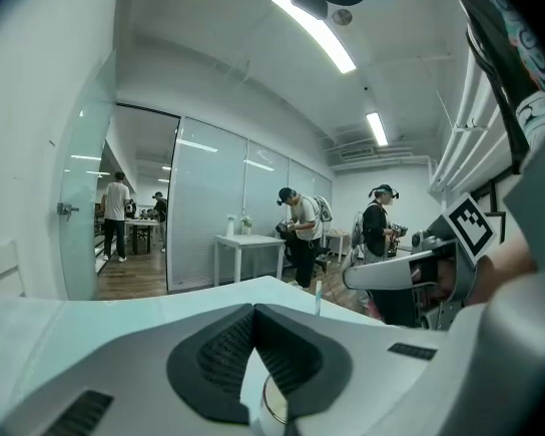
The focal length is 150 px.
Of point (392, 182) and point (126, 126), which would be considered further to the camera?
point (392, 182)

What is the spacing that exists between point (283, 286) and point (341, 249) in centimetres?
383.5

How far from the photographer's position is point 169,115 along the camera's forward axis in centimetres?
146.0

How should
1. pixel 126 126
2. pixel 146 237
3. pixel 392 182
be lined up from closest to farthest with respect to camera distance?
pixel 126 126, pixel 146 237, pixel 392 182

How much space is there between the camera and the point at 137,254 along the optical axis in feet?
7.982

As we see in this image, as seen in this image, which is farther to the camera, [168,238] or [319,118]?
[319,118]

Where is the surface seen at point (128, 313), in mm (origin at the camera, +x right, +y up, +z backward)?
(-332, -222, -221)

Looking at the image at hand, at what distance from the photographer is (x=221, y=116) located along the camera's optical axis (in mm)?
1948

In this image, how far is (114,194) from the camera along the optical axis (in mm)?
1764

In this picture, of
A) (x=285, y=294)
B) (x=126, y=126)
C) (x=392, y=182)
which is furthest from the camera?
(x=392, y=182)

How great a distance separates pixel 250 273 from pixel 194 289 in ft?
2.964

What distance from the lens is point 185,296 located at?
1.197ft

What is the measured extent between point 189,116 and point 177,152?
1.791 feet

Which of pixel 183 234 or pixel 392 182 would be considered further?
pixel 392 182

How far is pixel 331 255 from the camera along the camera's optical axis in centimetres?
429.4

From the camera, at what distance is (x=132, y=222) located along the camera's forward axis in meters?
2.360

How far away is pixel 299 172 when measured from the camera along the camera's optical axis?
3244 mm

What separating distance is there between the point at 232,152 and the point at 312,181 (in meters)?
2.168

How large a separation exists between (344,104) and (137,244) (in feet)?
17.410

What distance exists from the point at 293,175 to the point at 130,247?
4.225 metres

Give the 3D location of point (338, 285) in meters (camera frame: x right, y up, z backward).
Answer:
(1.090, -1.075, -2.270)

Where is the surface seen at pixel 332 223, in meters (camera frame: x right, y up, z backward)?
(1.820, -0.140, -4.531)

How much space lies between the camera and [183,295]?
14.51 inches
